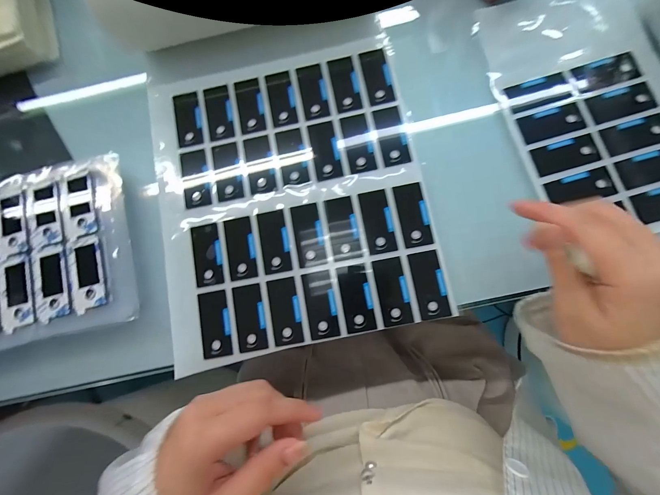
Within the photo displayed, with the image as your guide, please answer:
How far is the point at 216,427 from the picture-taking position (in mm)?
179

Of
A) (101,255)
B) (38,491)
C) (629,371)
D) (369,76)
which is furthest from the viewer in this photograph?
(38,491)

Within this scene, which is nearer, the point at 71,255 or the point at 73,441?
the point at 71,255

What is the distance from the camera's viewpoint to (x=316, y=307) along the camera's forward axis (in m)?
0.257

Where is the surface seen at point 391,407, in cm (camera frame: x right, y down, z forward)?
(6.8, 17.8, 31.5)

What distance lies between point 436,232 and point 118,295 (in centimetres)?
28.7

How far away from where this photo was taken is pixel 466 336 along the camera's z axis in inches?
15.84

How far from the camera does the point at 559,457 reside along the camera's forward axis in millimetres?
245

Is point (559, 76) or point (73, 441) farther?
point (73, 441)

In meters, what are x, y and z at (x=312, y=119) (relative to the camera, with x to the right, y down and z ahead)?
(-0.018, -0.128, 0.284)

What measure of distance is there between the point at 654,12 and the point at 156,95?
47.5cm

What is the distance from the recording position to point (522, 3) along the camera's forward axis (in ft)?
0.937

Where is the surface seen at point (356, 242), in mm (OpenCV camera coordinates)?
(25, -5, 263)

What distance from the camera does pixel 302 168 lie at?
277 millimetres

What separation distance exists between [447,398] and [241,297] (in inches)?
10.31

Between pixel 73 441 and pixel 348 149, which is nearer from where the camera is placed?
pixel 348 149

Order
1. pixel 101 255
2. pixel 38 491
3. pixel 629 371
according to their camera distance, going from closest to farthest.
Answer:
pixel 629 371 < pixel 101 255 < pixel 38 491

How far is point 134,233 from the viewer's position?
0.263m

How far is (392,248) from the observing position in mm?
260

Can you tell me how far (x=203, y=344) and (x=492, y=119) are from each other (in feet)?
1.110

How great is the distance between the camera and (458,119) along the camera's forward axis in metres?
0.271

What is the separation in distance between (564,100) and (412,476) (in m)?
0.370

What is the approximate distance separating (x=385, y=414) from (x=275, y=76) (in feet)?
1.230
